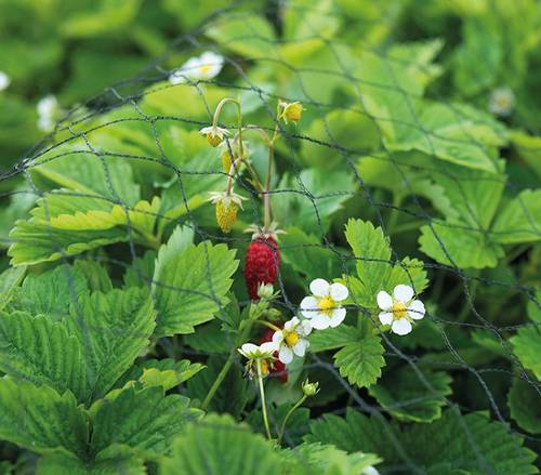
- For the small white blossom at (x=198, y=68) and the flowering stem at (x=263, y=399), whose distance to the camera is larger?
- the small white blossom
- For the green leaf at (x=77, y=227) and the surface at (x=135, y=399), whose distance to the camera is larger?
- the green leaf at (x=77, y=227)
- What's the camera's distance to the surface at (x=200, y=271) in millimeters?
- 368 mm
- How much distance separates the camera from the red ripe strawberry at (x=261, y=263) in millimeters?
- 369 mm
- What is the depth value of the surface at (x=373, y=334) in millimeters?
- 362 mm
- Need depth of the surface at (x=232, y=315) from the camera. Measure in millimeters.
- 369 mm
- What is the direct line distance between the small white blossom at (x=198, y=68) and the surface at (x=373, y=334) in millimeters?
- 168 mm
